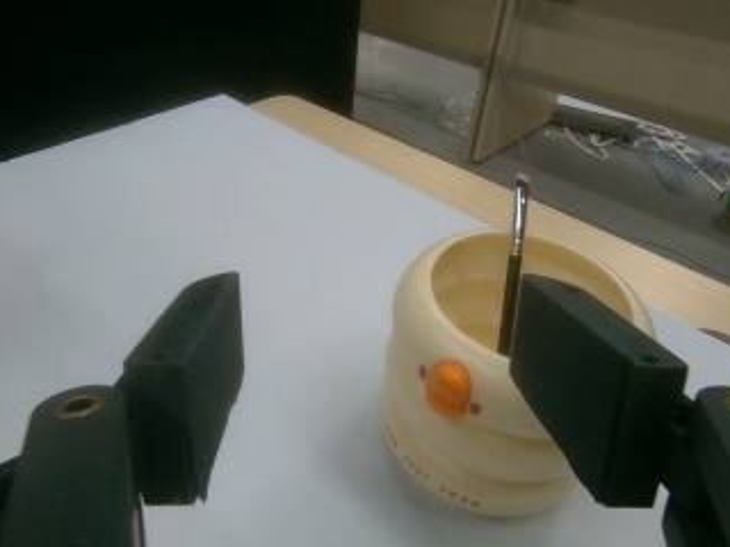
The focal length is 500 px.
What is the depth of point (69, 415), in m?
0.062
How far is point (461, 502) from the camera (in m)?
0.213
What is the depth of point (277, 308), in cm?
32.6
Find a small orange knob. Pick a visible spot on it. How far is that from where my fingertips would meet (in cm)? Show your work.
Where the fingertips would meet: pixel (371, 302), depth ~ 11.2 cm
Small orange knob: pixel (448, 377), depth ~ 17.4 cm
Forward = object depth - fingertip depth = 17.4 - 11.2 = 6.2 cm
Right of the fingertips ~ 3.2 cm
Down from the fingertips ~ 3.0 cm
Total distance = sqrt(forward**2 + right**2 + down**2) = sqrt(6.2**2 + 3.2**2 + 3.0**2) = 7.6 cm
